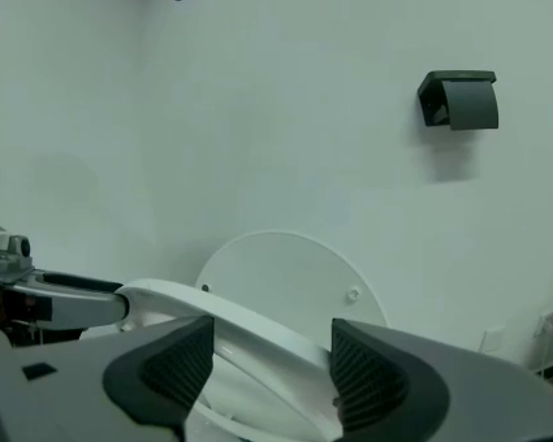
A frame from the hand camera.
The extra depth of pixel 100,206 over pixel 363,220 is ten centimetres.
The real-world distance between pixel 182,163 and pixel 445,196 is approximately eighty-five centimetres.
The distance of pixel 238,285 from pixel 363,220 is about thirty-six centimetres.
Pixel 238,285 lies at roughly thirty-one centimetres from the camera.
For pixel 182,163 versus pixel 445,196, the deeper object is pixel 182,163.
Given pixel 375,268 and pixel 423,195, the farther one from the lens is pixel 375,268.
